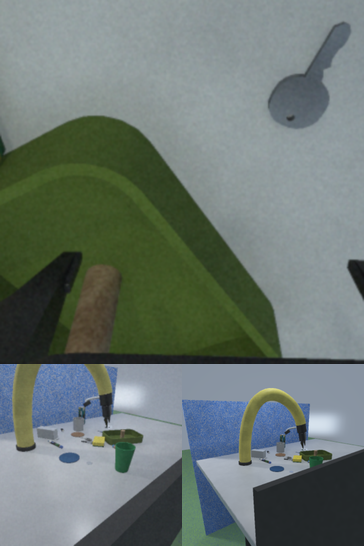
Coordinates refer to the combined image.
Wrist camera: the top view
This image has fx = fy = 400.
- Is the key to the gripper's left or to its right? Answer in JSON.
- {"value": "right"}
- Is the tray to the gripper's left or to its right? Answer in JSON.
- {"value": "left"}
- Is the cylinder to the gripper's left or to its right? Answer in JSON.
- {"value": "left"}
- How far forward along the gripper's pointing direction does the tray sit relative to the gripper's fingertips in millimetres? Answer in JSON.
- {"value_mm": 71}
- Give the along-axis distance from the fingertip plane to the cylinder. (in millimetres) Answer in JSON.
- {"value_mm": 44}
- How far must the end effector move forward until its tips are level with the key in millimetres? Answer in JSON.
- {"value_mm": 51}
